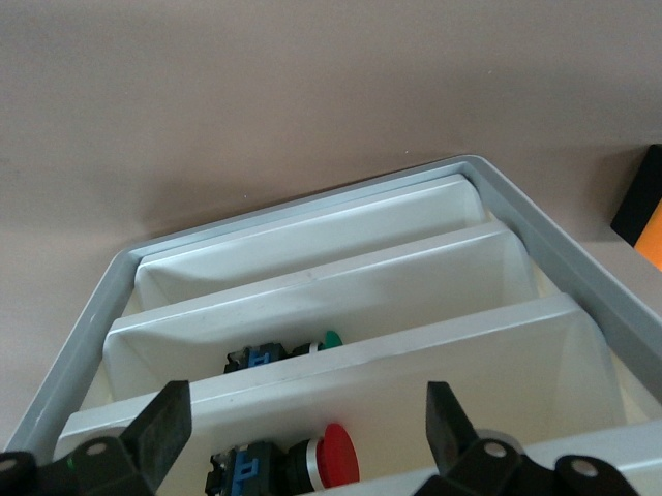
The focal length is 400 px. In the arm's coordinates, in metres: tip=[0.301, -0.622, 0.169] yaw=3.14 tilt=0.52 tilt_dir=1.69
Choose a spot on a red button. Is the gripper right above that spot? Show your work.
Red button: pixel (331, 470)
Going straight down, the gripper lands at: (305, 276)
Gap right in the picture ≈ 0.008 m
Gap up in the picture ≈ -0.057 m
Picture right, in the arm's axes = (cos(yaw), sin(yaw)) = (cos(3.14), sin(3.14)) = (-1.000, 0.002)
Picture up, in the arm's axes = (-sin(yaw), cos(yaw)) = (-0.002, -1.000)
Move = gap right × picture right + gap up × picture up = 0.008 × (-1.000, 0.002) + (-0.057) × (-0.002, -1.000) = (-0.008, 0.057) m
New position = tip + move = (0.301, -0.622) + (-0.008, 0.057) = (0.293, -0.565) m
Distance to move = √((-0.008)² + 0.057²) = 0.058 m
Lined up (within 0.02 m)? 0.058 ≥ 0.02, so no
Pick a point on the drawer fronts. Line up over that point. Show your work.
Drawer fronts: pixel (341, 373)
Going straight down, the gripper lands at: (305, 276)
Gap right in the picture ≈ 0.016 m
Gap up in the picture ≈ -0.008 m
Picture right, in the arm's axes = (cos(yaw), sin(yaw)) = (cos(3.14), sin(3.14)) = (-1.000, 0.002)
Picture up, in the arm's axes = (-sin(yaw), cos(yaw)) = (-0.002, -1.000)
Move = gap right × picture right + gap up × picture up = 0.016 × (-1.000, 0.002) + (-0.008) × (-0.002, -1.000) = (-0.016, 0.008) m
New position = tip + move = (0.301, -0.622) + (-0.016, 0.008) = (0.285, -0.614) m
Distance to move = √((-0.016)² + 0.008²) = 0.018 m
Already lined up (within 0.02 m)? 0.018 < 0.02, so yes
